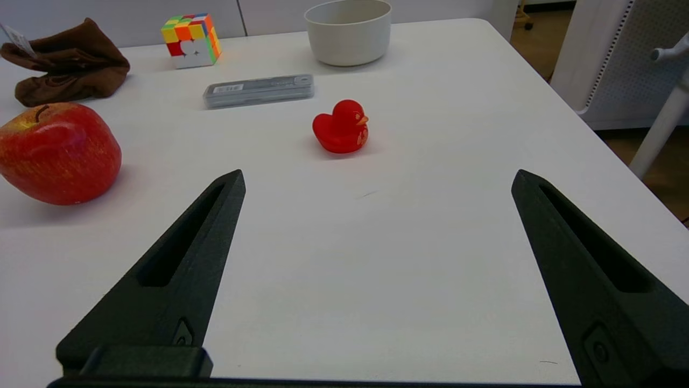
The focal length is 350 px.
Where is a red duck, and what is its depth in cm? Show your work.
Location: (341, 127)
Endpoints: (320, 143), (365, 116)
Apparent size = sqrt((365 - 320)^2 + (143 - 116)^2) = 52 px
Actual size: about 4.6 cm
Depth = focal length * actual size / apparent size = 350 * 4.6 / 52 = 31.0 cm
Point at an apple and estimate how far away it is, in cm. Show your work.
Location: (56, 152)
Endpoints: (61, 103), (61, 205)
Apparent size = 205 - 103 = 102 px
Actual size: about 8.1 cm
Depth = focal length * actual size / apparent size = 350 * 8.1 / 102 = 27.8 cm
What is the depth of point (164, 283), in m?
0.086
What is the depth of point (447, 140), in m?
0.322
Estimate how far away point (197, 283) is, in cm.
8.7
